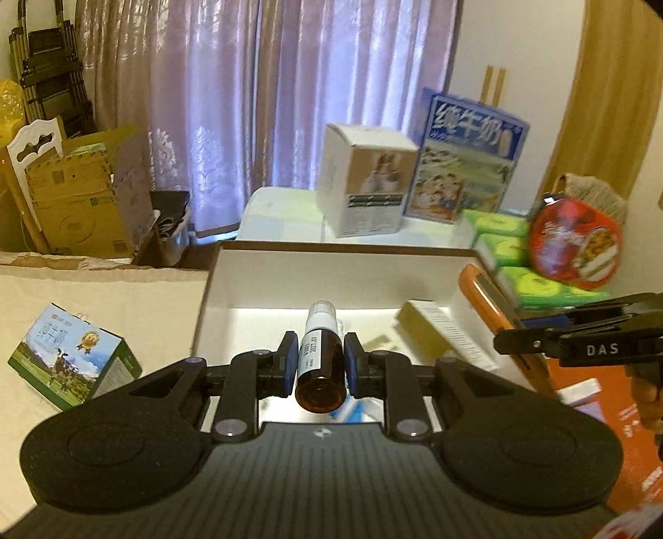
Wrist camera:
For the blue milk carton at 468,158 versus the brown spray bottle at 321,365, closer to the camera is the brown spray bottle.
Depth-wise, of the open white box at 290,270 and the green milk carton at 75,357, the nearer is the open white box.
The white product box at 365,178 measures 17.5 centimeters across.
